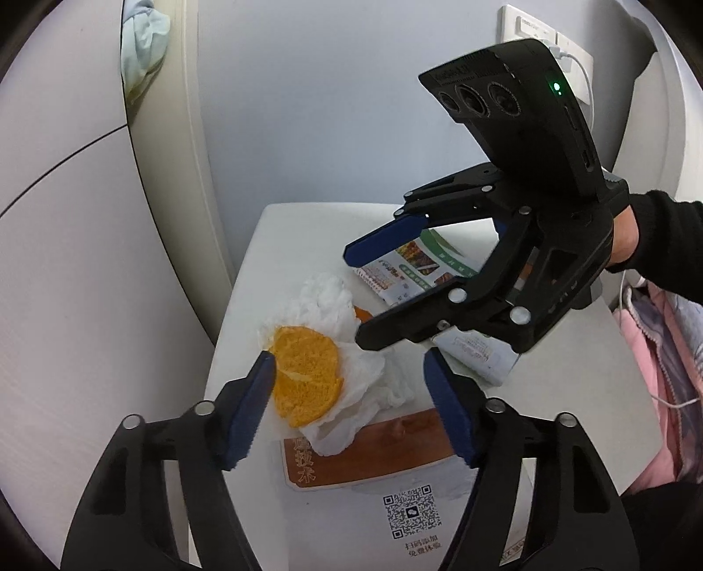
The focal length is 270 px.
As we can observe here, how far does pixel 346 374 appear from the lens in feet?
0.415

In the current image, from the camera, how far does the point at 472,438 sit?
63 mm

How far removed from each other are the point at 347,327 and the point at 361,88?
243mm

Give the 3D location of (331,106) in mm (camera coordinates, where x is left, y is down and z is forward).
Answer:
(18, -190, 241)

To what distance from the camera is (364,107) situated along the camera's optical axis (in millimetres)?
245

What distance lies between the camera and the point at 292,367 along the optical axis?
129 mm

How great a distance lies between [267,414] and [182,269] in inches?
10.95

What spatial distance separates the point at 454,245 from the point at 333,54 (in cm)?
23.3

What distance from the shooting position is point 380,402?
12.9cm

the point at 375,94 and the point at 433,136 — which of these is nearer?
the point at 375,94

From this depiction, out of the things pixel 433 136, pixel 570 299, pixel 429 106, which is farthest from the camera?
pixel 433 136

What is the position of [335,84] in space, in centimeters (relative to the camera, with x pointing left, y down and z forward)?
(1.4, -20.8, 22.3)

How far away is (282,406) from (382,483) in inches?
2.53

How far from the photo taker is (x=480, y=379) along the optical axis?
146 mm

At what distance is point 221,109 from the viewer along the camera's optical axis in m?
0.224

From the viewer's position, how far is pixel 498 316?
0.095m

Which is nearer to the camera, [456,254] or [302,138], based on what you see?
[456,254]

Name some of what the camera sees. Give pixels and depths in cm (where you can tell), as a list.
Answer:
- cable [588, 79]
- crumpled white tissue [351, 369]: 12.9 cm
- white nightstand [307, 229]: 25.5 cm
